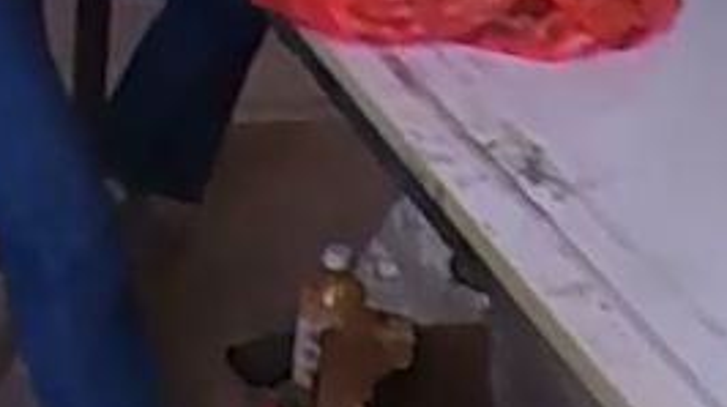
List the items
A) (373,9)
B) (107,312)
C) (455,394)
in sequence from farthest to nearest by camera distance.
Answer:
(107,312) > (455,394) > (373,9)

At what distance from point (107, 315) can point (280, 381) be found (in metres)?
0.278

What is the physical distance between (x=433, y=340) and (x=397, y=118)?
0.392 meters

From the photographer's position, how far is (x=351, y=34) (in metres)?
1.283

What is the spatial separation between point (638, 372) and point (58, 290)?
1026mm

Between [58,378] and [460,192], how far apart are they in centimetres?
84.8

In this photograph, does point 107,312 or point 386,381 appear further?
point 107,312

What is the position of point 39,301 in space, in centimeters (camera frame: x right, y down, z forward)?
(-36.8, 11.2, 178.1)

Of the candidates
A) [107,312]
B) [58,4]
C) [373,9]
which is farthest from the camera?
[58,4]

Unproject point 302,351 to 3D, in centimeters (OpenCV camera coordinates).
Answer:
(-7.8, 18.8, 195.8)

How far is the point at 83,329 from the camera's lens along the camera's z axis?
5.814 ft

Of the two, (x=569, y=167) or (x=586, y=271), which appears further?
(x=569, y=167)

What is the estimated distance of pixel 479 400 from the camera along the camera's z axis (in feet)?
4.716

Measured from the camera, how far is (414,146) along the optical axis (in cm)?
112.2

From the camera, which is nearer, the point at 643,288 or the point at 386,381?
the point at 643,288

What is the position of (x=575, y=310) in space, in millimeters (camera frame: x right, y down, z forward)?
(131, 66, 934)

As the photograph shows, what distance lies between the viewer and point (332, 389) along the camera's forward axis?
4.749 ft

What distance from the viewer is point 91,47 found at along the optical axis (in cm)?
227.2

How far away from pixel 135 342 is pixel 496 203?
817 millimetres

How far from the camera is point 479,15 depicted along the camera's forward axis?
4.196ft

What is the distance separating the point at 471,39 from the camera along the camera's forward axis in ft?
4.329

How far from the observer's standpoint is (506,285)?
97.2 centimetres

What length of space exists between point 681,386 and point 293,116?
204.0 cm
